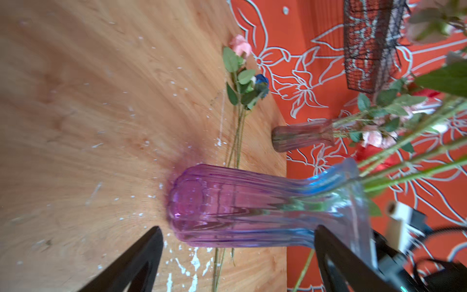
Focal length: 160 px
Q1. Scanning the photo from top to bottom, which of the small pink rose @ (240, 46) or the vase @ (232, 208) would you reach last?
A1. The vase

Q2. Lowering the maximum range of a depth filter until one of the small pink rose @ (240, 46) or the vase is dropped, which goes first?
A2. The small pink rose

